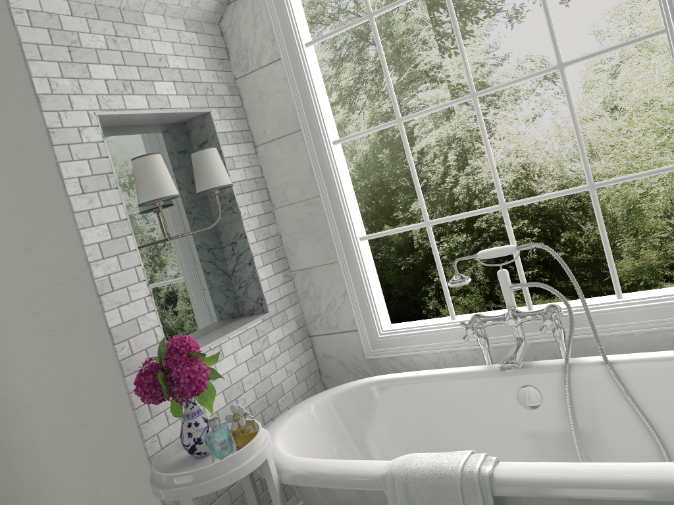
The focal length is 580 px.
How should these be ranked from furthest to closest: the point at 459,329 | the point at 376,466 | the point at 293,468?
the point at 459,329 → the point at 293,468 → the point at 376,466

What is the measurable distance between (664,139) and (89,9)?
20.9 feet

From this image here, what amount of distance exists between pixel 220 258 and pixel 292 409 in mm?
893

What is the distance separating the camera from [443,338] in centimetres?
290

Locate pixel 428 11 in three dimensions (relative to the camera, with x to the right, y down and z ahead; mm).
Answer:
(1211, -2878, 7746)

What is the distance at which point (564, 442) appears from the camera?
2352 mm

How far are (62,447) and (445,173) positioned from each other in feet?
20.8

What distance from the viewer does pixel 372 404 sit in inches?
109

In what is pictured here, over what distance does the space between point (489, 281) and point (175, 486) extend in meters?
6.63

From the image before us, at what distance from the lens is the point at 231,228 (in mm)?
3085

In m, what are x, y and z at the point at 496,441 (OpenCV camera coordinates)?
(0.68, 0.92, 2.50)

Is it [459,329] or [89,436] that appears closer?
[89,436]

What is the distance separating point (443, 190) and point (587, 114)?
2.07 m

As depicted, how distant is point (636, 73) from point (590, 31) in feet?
2.39

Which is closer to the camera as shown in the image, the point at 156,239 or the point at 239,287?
the point at 156,239

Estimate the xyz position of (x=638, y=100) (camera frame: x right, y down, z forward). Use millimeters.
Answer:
(3480, -1477, 6739)

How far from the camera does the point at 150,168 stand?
2488 mm

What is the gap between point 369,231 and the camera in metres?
8.83

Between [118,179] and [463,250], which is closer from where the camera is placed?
[118,179]

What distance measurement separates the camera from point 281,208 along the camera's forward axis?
128 inches

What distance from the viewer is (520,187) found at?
7589 mm

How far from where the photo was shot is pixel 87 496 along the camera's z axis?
2.57 meters

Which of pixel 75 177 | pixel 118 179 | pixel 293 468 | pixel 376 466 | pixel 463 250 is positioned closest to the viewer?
pixel 376 466
